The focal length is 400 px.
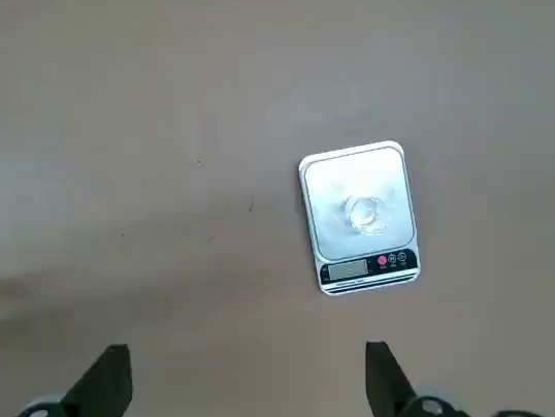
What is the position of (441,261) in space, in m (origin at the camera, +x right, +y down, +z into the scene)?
(0.241, 0.079, 0.592)

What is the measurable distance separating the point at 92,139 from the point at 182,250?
20.4 cm

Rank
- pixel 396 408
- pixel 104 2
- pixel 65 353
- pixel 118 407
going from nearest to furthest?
pixel 396 408 → pixel 118 407 → pixel 104 2 → pixel 65 353

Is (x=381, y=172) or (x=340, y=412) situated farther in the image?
(x=340, y=412)

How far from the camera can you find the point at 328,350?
1.988ft

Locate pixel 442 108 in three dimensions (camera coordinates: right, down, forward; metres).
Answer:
(0.233, -0.142, 0.566)

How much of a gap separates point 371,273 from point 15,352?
54.9cm

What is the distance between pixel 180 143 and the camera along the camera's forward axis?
568 millimetres

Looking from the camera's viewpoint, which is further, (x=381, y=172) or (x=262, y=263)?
(x=262, y=263)

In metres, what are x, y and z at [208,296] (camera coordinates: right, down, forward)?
(-0.102, 0.131, 0.594)

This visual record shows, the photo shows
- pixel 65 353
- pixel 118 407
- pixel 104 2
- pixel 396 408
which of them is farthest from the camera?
pixel 65 353

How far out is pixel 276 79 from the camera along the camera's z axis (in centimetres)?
55.9

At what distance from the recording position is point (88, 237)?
0.582 m

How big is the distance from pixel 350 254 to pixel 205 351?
263mm

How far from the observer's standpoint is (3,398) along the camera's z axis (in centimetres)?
60.9

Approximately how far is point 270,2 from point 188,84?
0.160m

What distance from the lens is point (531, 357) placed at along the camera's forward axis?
61.1cm

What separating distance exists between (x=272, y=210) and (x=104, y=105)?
28.1 centimetres

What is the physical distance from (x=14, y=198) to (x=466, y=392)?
0.739 meters

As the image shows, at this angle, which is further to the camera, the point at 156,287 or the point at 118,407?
the point at 156,287

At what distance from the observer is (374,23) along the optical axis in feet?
1.811

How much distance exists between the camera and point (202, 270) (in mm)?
590

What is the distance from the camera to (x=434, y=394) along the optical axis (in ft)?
2.022
